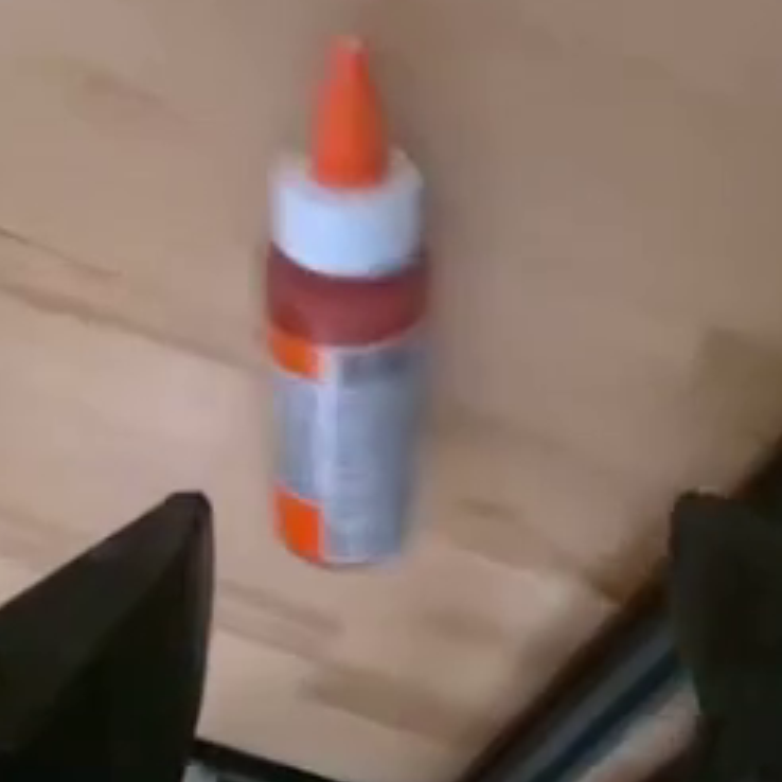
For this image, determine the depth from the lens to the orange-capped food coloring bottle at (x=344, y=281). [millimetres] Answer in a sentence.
Seen from the camera, the orange-capped food coloring bottle at (x=344, y=281) lies at a depth of 188 mm.
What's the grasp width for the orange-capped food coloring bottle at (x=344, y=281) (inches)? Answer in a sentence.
The estimated width of the orange-capped food coloring bottle at (x=344, y=281) is 1.2 in.
